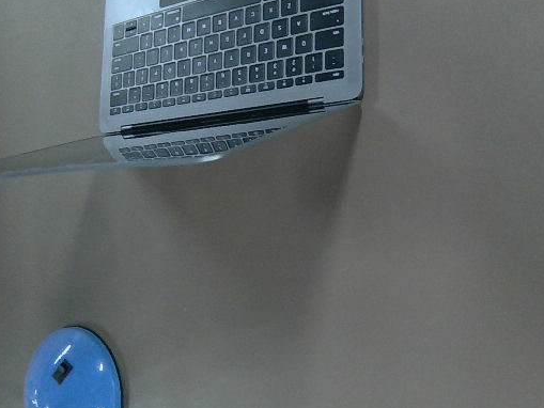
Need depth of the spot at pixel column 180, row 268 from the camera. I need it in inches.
19.2 in
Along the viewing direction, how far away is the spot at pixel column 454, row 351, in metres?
0.351 m
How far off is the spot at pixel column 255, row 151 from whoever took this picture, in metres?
0.451 m
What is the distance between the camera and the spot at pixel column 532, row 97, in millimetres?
335 mm
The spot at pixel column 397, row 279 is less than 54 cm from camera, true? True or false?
True
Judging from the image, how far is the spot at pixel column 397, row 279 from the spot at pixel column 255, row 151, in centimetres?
17.1 cm
